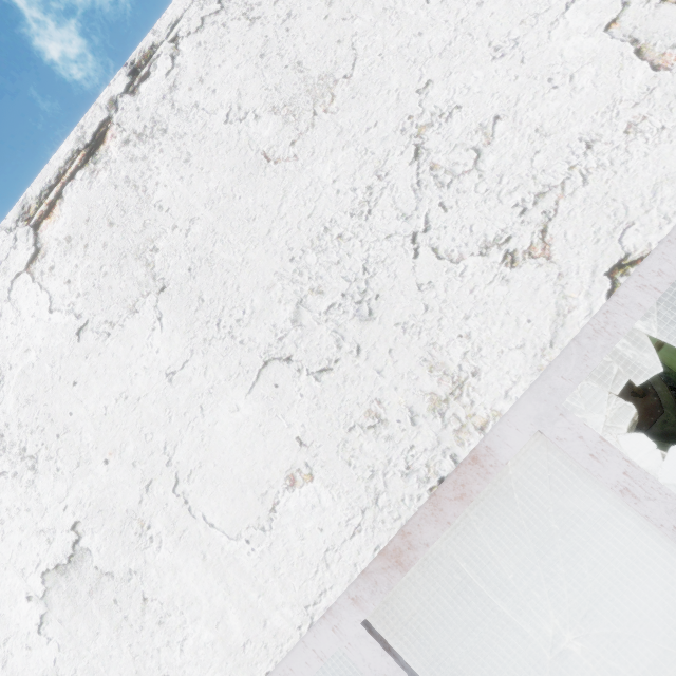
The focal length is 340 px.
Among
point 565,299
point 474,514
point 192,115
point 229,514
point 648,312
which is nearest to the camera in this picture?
point 565,299

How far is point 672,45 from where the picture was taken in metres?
1.46

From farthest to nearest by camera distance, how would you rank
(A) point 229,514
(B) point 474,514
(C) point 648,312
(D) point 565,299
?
(B) point 474,514 > (C) point 648,312 > (A) point 229,514 > (D) point 565,299

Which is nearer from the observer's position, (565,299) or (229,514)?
(565,299)

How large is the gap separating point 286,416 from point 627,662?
298 inches

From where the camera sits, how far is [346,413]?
157 cm

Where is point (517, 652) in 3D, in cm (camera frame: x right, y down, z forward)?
(368, 646, 695)

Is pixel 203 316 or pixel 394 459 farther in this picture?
pixel 203 316

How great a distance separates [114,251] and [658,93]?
8.92 feet

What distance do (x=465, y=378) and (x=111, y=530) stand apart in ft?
6.31

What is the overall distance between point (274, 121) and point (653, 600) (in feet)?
28.4

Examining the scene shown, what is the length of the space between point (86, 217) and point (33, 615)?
7.08 feet

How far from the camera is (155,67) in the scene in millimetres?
1938

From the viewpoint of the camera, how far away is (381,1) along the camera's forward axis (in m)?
1.72

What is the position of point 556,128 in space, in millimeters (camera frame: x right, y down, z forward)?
(980, -942, 1519)

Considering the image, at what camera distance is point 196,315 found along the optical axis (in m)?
1.75

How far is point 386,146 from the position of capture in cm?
165

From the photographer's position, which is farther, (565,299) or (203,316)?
(203,316)

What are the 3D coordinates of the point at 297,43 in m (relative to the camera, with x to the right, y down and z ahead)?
(-0.22, -1.56, 1.79)

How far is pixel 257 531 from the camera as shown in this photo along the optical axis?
5.25 feet

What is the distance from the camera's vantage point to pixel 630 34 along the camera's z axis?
1.50 meters

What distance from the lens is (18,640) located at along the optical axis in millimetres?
1775

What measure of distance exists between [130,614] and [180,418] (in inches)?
38.8
